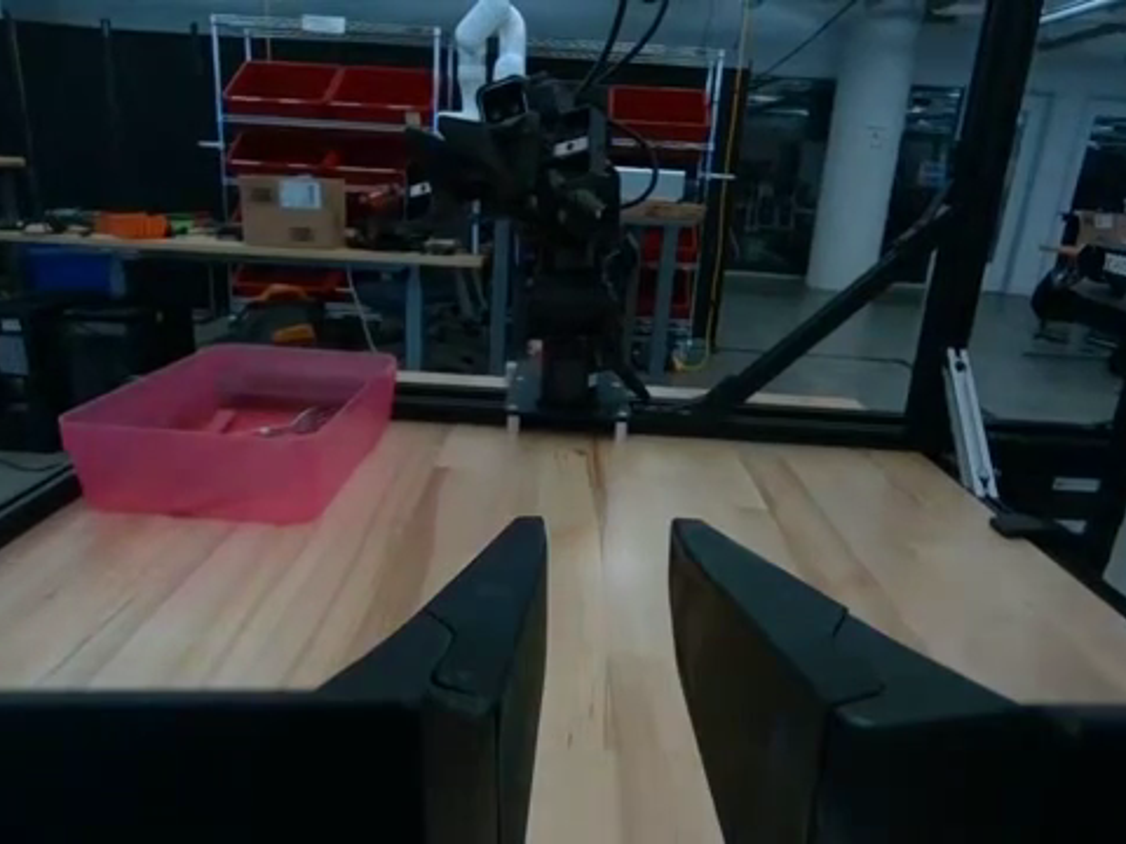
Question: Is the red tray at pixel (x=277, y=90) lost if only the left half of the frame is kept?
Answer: No

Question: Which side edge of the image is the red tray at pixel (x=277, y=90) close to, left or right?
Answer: Left

